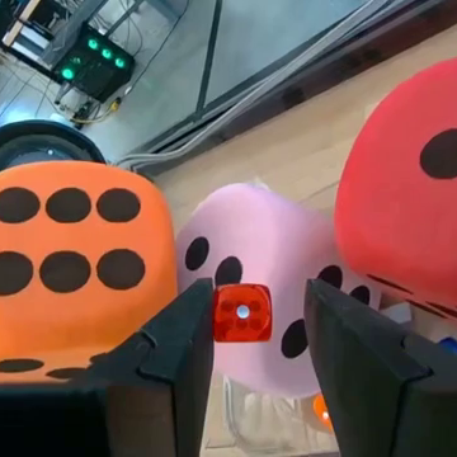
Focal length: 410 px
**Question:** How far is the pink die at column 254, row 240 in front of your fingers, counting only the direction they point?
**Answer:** 63 mm

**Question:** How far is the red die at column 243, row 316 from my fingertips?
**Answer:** 11 mm

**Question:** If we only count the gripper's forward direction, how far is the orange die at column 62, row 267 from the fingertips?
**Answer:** 36 mm

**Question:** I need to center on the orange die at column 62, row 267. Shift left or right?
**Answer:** left

